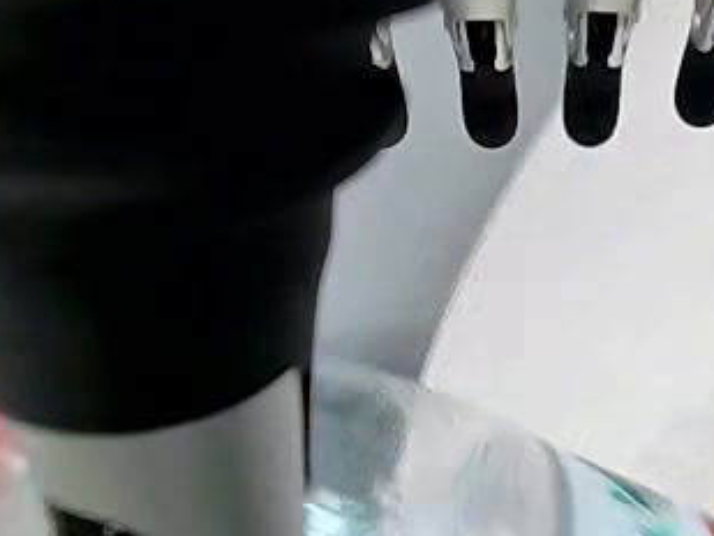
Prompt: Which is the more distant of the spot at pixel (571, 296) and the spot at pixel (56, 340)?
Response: The spot at pixel (571, 296)

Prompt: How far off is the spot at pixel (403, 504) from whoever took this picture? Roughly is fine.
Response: About 12 centimeters

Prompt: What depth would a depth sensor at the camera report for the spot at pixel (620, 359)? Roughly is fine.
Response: About 34 centimeters

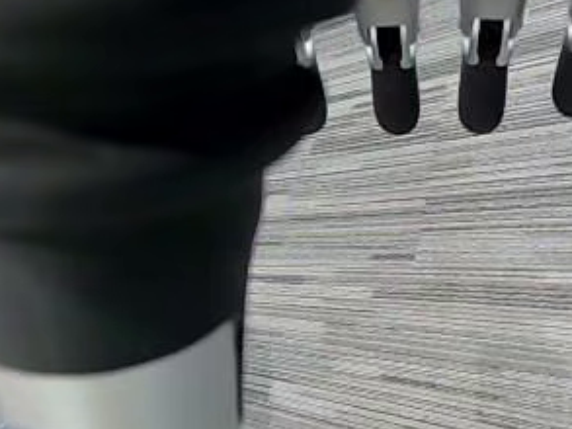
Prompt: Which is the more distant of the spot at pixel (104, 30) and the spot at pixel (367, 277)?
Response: The spot at pixel (367, 277)

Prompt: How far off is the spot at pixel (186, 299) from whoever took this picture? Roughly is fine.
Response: About 7 centimeters

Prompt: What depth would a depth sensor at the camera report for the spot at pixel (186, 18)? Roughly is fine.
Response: About 6 centimeters

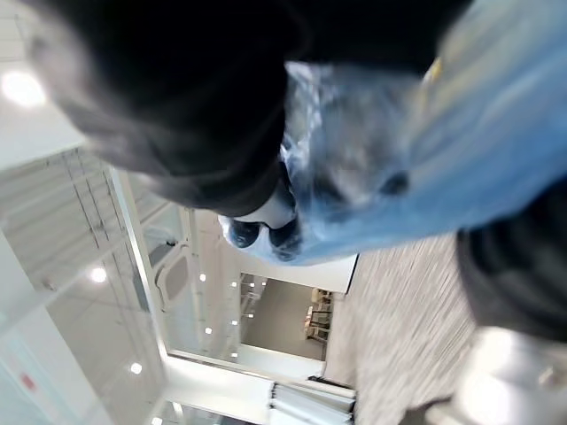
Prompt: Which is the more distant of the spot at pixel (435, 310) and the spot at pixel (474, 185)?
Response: The spot at pixel (435, 310)

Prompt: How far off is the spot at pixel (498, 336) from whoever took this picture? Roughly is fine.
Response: About 20 centimeters

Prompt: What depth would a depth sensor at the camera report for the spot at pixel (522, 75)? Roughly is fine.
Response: About 6 centimeters

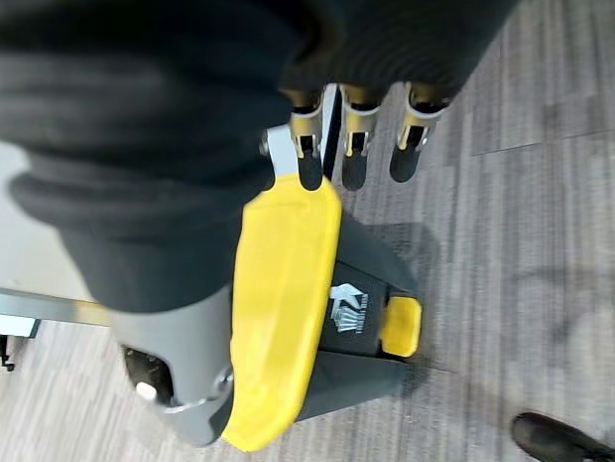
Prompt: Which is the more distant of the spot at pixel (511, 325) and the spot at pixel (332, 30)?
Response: The spot at pixel (511, 325)

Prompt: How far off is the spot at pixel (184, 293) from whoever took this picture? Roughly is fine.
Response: About 7 centimeters

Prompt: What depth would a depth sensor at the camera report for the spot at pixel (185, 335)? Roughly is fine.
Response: About 7 centimeters

